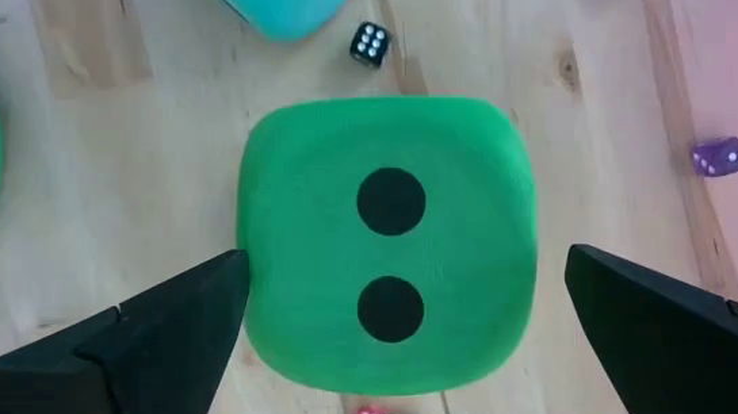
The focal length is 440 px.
The green die seen at (386,191) — depth, in millimeters? Leave out the unit.

109

Distance and direction, both horizontal and vertical, from the gripper's aim to the green die seen at (386,191), in millimeters?

8 left, 19 up

